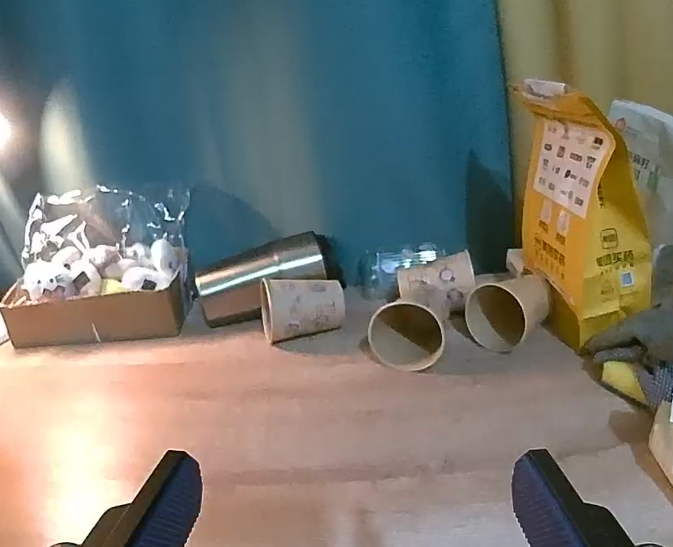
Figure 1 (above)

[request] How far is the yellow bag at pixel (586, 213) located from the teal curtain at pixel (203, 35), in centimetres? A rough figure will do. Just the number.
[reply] 46
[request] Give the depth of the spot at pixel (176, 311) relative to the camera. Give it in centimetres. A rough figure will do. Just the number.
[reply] 57
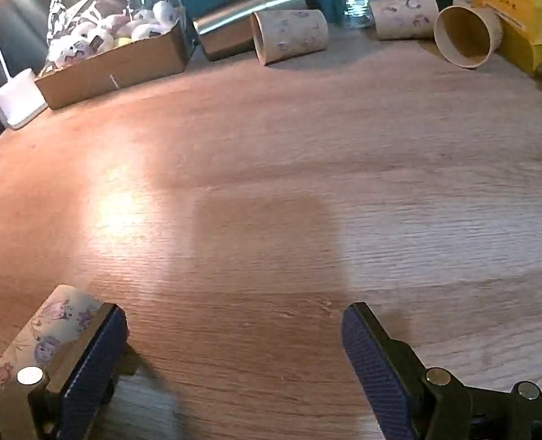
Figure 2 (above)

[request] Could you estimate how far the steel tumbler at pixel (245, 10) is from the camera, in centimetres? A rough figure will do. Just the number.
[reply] 38
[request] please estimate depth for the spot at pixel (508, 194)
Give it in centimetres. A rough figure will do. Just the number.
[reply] 20
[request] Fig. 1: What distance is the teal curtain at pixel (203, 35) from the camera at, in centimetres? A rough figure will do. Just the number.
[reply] 53
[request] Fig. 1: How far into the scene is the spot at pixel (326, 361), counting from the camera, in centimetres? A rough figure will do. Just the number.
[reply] 49
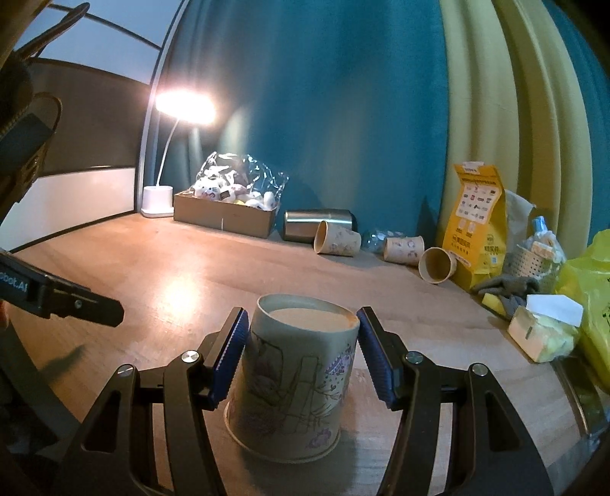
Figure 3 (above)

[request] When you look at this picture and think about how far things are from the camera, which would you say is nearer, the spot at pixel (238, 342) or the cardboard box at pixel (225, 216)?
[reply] spot at pixel (238, 342)
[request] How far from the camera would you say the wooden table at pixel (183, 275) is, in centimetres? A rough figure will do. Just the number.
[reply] 29
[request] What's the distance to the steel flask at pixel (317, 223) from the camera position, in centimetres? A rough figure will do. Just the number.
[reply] 51
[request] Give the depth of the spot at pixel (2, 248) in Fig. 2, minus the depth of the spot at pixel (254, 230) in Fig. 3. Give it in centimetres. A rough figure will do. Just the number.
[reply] -23
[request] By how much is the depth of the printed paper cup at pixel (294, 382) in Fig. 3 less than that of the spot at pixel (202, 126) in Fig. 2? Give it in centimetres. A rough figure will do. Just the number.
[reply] 24
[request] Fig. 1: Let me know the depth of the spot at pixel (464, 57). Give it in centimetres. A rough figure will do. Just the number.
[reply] 55
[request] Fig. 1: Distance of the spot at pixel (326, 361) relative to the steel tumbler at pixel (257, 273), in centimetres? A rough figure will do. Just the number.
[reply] 14
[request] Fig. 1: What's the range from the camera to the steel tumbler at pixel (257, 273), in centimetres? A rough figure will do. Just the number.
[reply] 56
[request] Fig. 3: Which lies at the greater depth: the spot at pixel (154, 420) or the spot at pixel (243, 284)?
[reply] spot at pixel (243, 284)
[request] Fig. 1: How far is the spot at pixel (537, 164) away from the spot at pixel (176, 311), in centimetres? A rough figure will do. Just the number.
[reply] 44
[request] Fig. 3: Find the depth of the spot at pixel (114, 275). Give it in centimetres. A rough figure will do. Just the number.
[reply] 24
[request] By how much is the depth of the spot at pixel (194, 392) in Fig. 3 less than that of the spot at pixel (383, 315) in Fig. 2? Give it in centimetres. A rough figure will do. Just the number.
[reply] 11
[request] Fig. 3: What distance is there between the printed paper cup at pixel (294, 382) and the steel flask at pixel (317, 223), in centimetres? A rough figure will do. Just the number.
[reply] 44
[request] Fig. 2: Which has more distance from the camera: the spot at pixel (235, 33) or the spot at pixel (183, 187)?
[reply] spot at pixel (235, 33)
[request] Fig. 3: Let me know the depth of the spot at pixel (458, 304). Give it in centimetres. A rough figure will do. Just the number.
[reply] 33
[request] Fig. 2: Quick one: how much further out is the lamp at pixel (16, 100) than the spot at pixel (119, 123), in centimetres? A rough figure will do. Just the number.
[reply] 8
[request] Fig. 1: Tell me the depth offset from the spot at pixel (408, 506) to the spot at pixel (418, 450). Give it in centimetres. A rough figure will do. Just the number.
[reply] 5
